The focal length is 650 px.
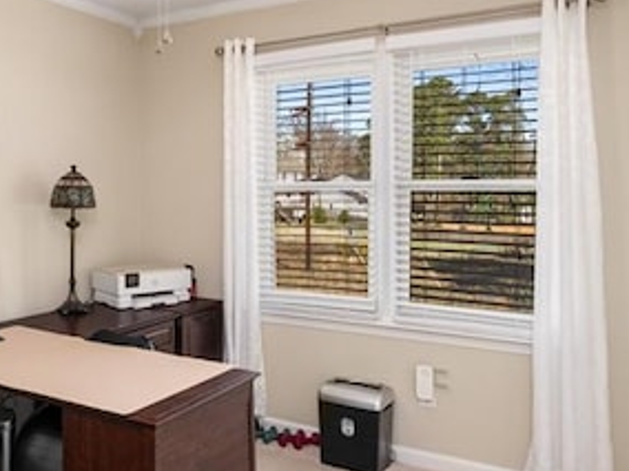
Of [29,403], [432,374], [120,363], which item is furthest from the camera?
[432,374]

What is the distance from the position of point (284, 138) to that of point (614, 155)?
1.66 m

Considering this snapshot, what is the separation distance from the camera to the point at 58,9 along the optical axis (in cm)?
350

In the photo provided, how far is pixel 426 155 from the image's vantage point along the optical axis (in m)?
3.57

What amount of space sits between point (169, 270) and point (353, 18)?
1766 millimetres

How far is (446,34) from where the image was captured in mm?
3397

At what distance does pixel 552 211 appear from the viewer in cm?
319

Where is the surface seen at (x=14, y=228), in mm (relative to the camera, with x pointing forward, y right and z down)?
(3286, -1610, -31)

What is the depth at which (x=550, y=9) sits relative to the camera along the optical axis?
10.3ft

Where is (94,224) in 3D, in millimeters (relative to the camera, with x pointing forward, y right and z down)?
(3852, -1359, -67)

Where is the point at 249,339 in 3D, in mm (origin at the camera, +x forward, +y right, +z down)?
(3840, -400, 597)

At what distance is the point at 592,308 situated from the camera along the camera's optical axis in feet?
10.4

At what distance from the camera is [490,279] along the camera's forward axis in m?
3.48

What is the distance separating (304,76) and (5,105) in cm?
169

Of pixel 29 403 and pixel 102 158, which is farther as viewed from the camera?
pixel 102 158

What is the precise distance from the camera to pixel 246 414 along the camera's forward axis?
92.9 inches

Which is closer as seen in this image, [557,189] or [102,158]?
[557,189]

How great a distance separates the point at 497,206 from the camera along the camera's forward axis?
3.45m

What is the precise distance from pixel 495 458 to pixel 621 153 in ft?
5.06

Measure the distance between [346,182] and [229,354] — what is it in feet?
4.03

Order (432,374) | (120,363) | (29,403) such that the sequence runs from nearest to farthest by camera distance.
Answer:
1. (120,363)
2. (29,403)
3. (432,374)

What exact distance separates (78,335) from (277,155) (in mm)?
1608

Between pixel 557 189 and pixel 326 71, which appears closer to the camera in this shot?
pixel 557 189
